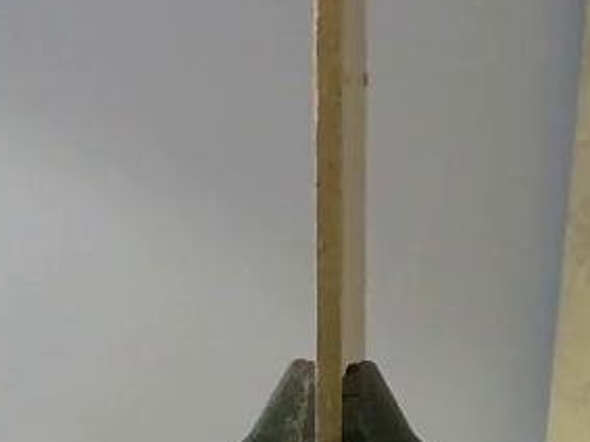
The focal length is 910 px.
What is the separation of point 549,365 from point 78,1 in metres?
0.522

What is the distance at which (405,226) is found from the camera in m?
0.805

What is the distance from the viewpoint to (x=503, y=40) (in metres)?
0.837

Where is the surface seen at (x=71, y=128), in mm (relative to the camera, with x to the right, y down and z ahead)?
(-186, -76, 778)

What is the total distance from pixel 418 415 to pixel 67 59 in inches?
16.88

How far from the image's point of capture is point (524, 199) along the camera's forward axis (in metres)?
0.821

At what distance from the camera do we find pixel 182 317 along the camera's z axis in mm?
771

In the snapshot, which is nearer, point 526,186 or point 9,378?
point 9,378

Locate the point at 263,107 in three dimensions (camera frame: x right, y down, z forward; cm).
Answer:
(-2.6, -9.7, 80.1)

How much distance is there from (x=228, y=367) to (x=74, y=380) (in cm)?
12.8

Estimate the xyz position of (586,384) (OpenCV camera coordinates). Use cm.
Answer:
(22.9, 12.8, 69.2)

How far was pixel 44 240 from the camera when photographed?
0.765 m

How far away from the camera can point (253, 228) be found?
787mm

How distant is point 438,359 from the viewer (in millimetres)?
795

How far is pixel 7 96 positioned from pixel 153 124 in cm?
12.1

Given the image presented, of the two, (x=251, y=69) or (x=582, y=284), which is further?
(x=251, y=69)

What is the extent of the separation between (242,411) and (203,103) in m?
0.267

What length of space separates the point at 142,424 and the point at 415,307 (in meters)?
0.256

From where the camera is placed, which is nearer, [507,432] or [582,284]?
[582,284]

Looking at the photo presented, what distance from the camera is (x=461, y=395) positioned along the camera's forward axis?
79.4cm

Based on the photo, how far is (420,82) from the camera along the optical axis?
0.821 metres
